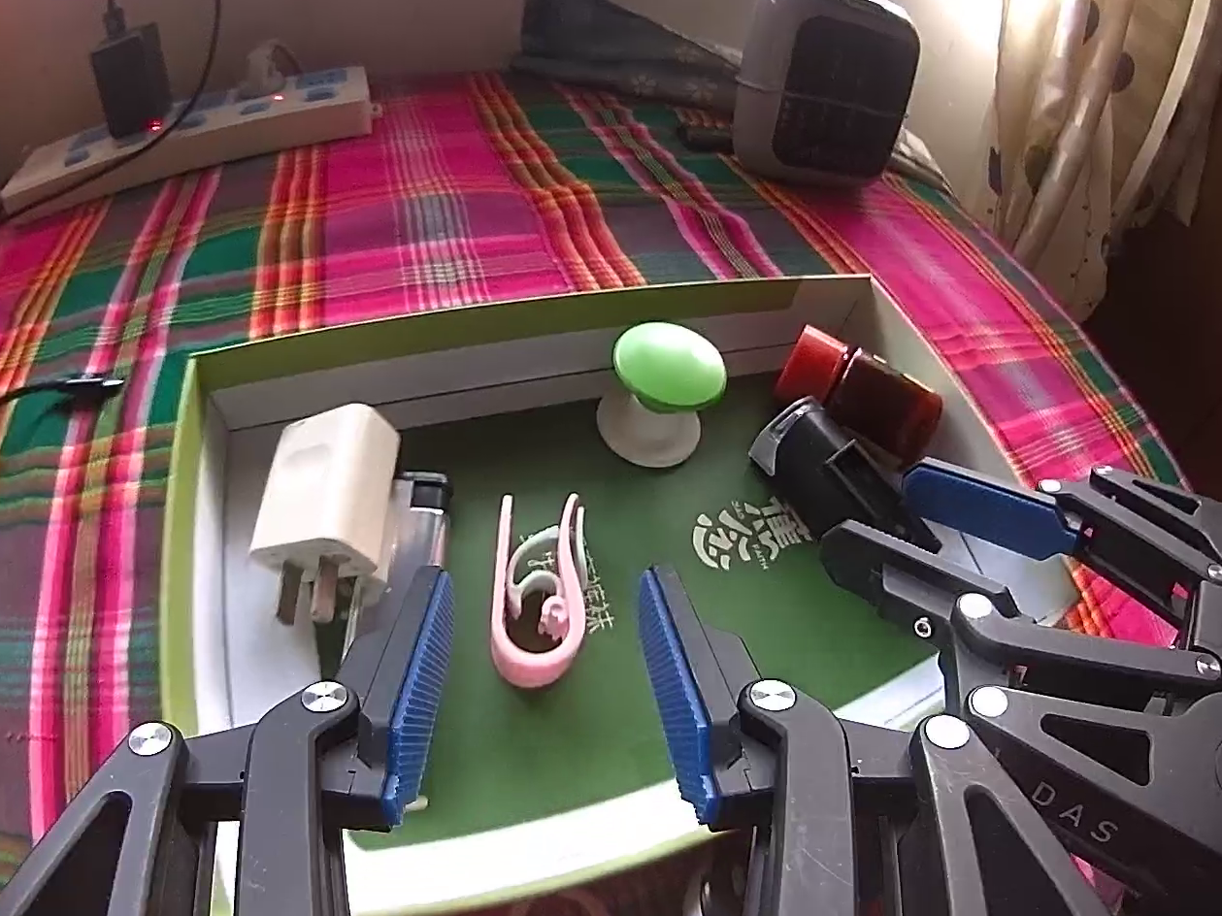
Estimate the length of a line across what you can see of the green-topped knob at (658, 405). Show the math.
Physical size ≈ 4.5 cm
Edge pixels: (642, 466), (681, 326)
Apparent size = sqrt((681 - 642)^2 + (466 - 326)^2) = 145 px
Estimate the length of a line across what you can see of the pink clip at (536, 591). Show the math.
Physical size ≈ 2.1 cm
Edge pixels: (493, 591), (582, 591)
Apparent size = 582 - 493 = 89 px
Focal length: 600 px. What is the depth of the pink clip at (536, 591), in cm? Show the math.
Depth = focal length * physical size / apparent size = 600 * 2.1 / 89 = 14.2 cm
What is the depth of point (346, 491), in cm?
13.7
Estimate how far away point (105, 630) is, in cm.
13.3
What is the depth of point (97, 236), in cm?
25.3
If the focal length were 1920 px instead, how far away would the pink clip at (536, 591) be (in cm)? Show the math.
Depth = focal length * physical size / apparent size = 1920 * 2.1 / 89 = 45.3 cm
